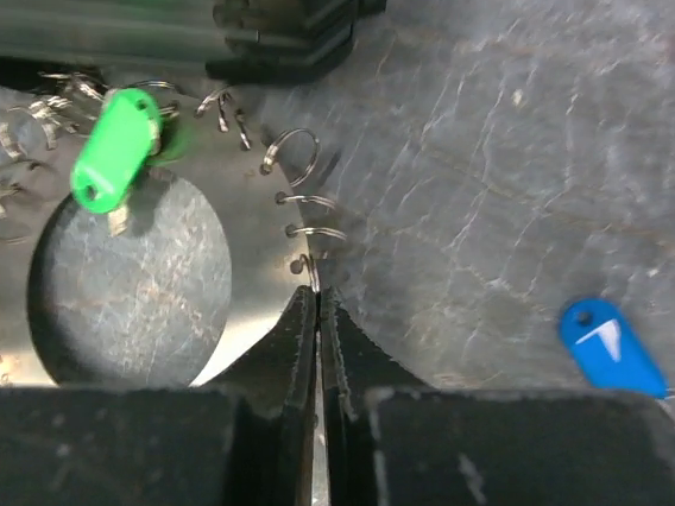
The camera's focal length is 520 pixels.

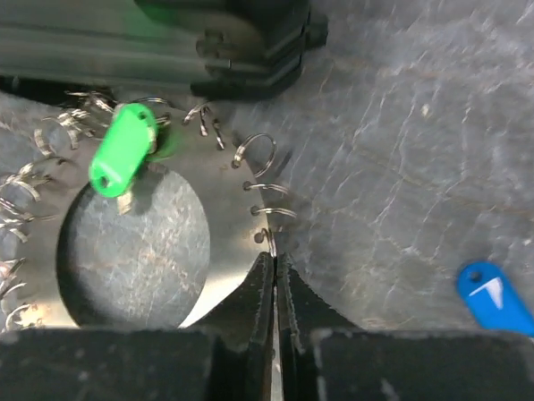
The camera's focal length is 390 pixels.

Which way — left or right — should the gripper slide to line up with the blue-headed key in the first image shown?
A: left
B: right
B: right
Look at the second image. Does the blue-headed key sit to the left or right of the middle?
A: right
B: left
A: right
